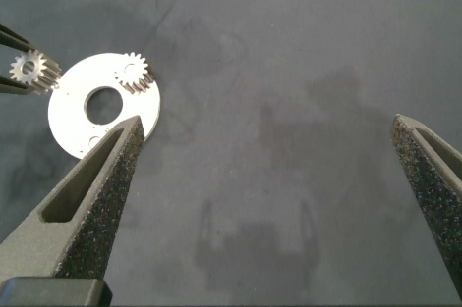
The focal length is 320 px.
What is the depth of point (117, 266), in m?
0.350
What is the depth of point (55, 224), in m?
0.075
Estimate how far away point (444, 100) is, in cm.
37.4
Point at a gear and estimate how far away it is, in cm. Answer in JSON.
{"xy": [136, 78], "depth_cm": 38.4}
